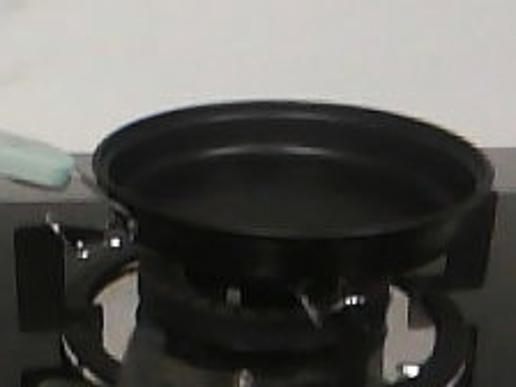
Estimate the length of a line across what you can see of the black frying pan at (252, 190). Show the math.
Actual span ~ 15.0 cm
Edges: (104, 192), (489, 192)
Span in the image = 489 - 104 = 385 px
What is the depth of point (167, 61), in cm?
74.0
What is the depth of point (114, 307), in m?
0.509
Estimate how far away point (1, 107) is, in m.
0.745
